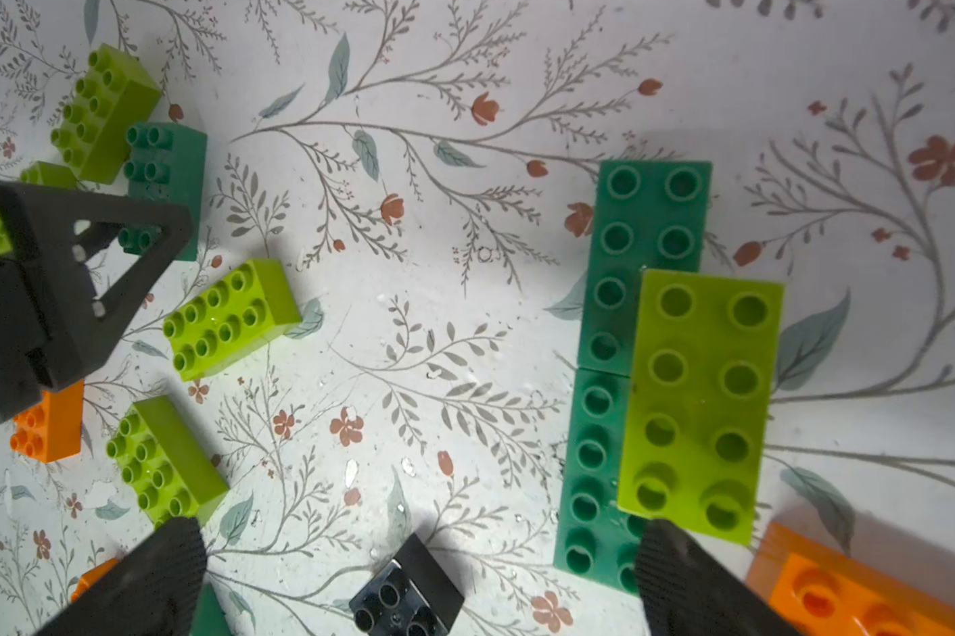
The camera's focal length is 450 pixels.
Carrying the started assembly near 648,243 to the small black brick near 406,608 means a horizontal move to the left in the frame.
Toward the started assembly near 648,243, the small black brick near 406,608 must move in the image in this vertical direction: up.
